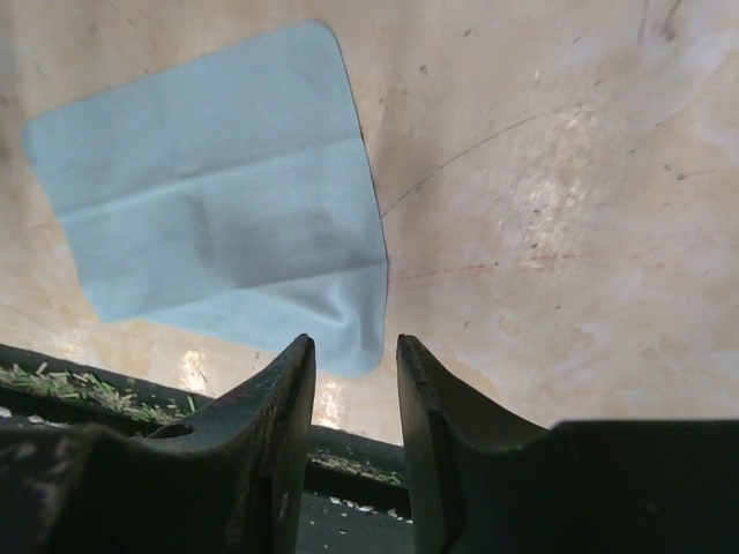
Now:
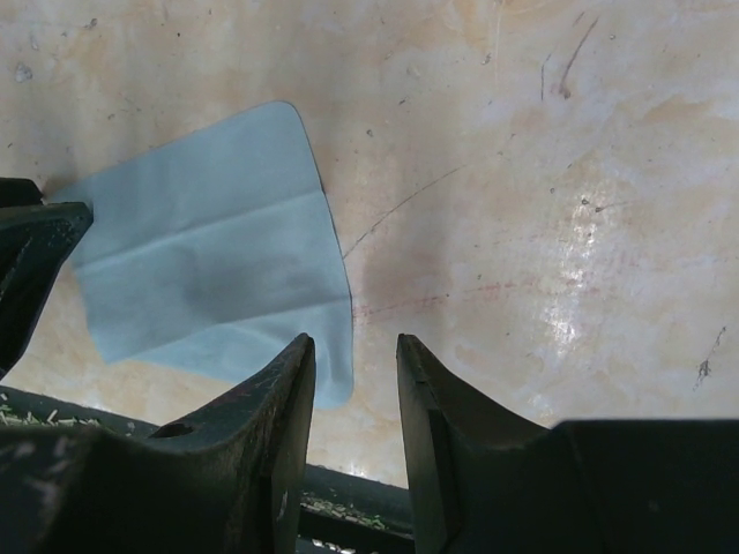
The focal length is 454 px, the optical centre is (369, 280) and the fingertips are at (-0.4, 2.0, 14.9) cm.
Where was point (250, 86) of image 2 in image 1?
[276, 0]
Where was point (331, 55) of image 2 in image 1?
out of view
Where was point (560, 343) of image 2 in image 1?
[613, 319]
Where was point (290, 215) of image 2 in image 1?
[321, 165]
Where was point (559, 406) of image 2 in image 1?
[601, 381]
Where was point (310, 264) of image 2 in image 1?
[342, 224]
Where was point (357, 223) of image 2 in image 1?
[400, 178]
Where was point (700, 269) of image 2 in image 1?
out of view
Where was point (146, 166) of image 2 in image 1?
[141, 96]
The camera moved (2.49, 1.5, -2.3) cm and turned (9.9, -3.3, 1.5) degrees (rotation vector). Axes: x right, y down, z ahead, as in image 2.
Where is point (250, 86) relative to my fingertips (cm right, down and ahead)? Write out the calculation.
In image 1: (276, 0)
Lens distortion: small
Without the rotation = (276, 0) rotated by (-9.9, 3.3, -1.5) degrees = (304, 103)
Shift in x = 304 − 250 = 54 px
Pixels from centre = 304 − 369 = -65 px
Depth = (focal length × move right − pixels from centre × move ahead) ÷ shift = (454 × 2.49 − (-65) × (-2.3)) ÷ 54 = (1130.46 − 149.5) ÷ 54 = 980.96 ÷ 54 = 18.2 cm
Right of the camera = (x − centre x) × depth ÷ focal length = (250 − 369) × 18.2 ÷ 454 = -4.8 cm
Down from the camera = (y − centre y) × depth ÷ focal length = (86 − 280) × 18.2 ÷ 454 = -7.8 cm
Offset = (right, down, depth) − fingertips = (-4.8, -7.8, 18.2) − (-0.4, 2.0, 14.9) = (-4.4, -9.8, 3.3) cm
Between the fingers? no
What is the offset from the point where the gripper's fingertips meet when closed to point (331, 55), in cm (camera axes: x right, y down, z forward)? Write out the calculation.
In image 1: out of view, so can't triangulate
Estimated depth ≈ 17.5 cm
Right of the camera = (x − centre x) × depth ÷ focal length = (331 − 369) × 17.5 ÷ 454 = -1.5 cm
Down from the camera = (y − centre y) × depth ÷ focal length = (55 − 280) × 17.5 ÷ 454 = -8.7 cm
Offset = (right, down, depth) − fingertips = (-1.5, -8.7, 17.5) − (-0.4, 2.0, 14.9) = (-1.1, -10.7, 2.6) cm
Between the fingers? no
